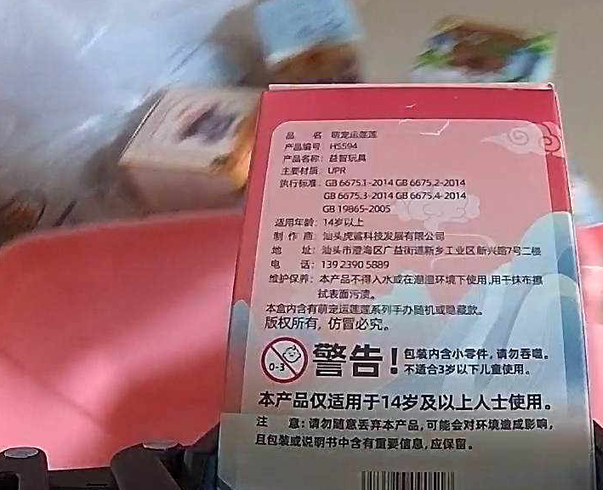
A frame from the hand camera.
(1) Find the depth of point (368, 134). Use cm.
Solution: From the look of it, point (368, 134) is 12.9 cm from the camera.
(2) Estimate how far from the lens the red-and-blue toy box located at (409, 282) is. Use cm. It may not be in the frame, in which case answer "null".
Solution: The camera depth at the red-and-blue toy box located at (409, 282) is 11.5 cm.
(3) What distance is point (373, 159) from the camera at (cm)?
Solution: Point (373, 159) sits 12.6 cm from the camera.
